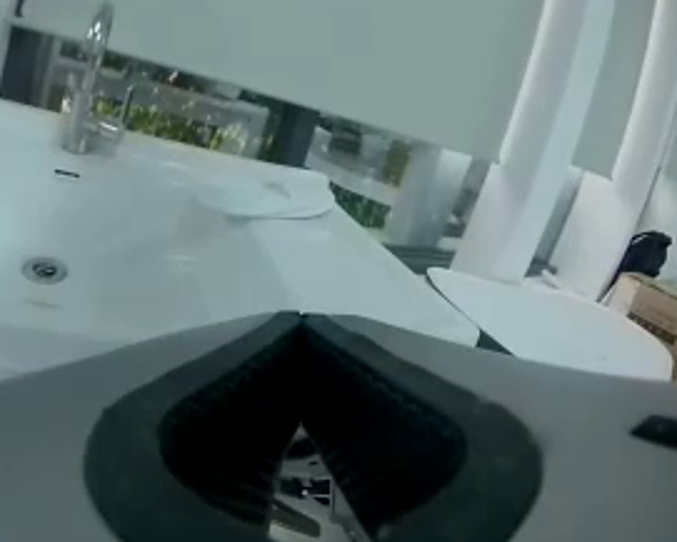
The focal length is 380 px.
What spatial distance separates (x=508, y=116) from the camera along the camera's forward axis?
1.223 metres

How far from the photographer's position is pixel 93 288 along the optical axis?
1.635 feet

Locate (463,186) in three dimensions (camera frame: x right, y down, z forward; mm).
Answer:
(578, -363, 1686)

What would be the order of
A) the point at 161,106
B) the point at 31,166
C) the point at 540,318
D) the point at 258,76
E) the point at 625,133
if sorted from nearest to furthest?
the point at 31,166 < the point at 258,76 < the point at 161,106 < the point at 540,318 < the point at 625,133

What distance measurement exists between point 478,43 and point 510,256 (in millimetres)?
750

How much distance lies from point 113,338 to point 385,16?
96.0cm

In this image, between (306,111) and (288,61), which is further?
(306,111)

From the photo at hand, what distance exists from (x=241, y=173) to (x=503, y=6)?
3.366 feet

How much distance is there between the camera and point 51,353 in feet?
0.809

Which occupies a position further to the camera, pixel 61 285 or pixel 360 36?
pixel 360 36

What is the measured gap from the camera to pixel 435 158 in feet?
5.097

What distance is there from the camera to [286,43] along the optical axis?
0.770 metres

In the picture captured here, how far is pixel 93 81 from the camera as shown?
464mm

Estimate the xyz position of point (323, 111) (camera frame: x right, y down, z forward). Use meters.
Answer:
(-0.035, -0.410, 0.920)

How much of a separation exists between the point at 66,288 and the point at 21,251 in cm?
9.9

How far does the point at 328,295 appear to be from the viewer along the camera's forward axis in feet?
1.568

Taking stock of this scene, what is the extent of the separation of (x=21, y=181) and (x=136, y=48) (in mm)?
397

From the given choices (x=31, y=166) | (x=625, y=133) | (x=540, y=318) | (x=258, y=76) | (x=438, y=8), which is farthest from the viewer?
(x=625, y=133)

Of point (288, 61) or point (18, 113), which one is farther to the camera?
point (288, 61)

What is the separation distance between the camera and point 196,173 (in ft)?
2.094

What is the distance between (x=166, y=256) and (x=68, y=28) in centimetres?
54.2

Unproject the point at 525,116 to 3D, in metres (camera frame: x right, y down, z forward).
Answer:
(0.678, -0.501, 1.197)

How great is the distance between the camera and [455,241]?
1.827m
